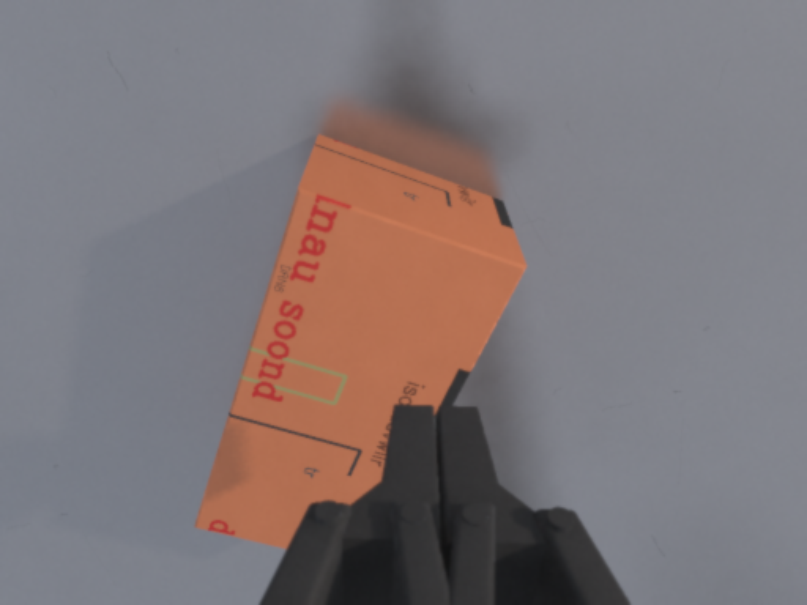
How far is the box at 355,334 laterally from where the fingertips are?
2.0 cm to the left
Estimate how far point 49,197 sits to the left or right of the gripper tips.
12.1 cm to the left
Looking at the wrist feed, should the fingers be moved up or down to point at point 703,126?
up
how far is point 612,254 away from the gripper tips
roughly 10.6 cm
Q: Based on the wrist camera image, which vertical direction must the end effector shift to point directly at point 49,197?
up
